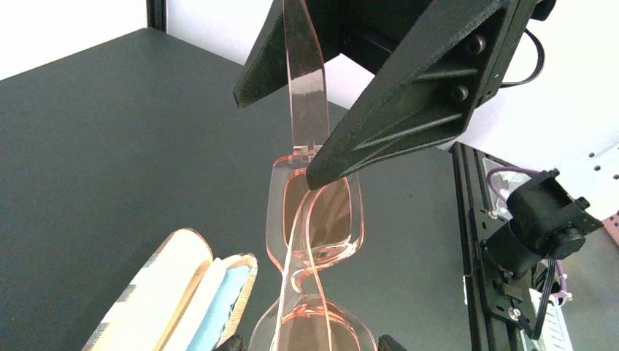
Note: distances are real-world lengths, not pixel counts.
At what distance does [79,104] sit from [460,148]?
0.697 meters

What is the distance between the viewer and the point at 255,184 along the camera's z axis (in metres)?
0.444

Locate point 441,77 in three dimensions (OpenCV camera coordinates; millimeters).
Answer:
(49, -39, 121)

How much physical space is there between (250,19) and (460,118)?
0.628m

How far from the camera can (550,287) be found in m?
0.353

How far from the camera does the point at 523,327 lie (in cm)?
38.6

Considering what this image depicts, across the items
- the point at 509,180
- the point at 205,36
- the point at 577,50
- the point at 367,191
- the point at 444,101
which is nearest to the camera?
the point at 444,101

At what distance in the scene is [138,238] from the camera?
0.339 meters

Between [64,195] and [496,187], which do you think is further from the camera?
[496,187]

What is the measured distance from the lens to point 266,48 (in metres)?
0.157

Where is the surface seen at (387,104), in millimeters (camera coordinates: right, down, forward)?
(28, -27, 118)

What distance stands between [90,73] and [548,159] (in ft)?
2.949

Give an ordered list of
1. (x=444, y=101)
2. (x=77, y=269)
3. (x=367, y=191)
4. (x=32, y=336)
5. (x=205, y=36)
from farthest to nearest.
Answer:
(x=205, y=36)
(x=367, y=191)
(x=77, y=269)
(x=32, y=336)
(x=444, y=101)

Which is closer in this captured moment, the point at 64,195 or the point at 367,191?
the point at 64,195

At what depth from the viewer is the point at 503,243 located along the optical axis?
0.429 metres

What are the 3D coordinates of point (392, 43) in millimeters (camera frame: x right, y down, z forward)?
(41, -69, 163)

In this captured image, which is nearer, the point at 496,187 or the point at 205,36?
the point at 496,187

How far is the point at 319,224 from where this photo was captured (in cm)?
12.6

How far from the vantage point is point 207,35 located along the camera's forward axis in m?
0.703

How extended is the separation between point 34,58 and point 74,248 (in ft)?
1.199

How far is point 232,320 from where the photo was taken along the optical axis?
10.35 inches

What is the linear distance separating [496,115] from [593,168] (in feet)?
1.098

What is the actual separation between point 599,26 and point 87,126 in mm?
809
